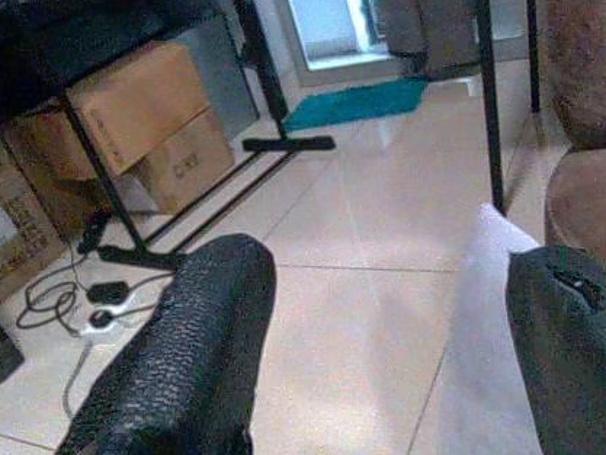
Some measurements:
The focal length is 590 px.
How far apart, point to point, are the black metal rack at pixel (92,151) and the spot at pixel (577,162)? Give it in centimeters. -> 108.6
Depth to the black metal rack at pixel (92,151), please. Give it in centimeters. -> 139.2
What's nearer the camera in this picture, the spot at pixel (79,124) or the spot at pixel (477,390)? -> spot at pixel (477,390)
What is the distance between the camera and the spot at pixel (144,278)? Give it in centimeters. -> 148.3
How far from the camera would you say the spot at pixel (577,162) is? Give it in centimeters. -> 66.9
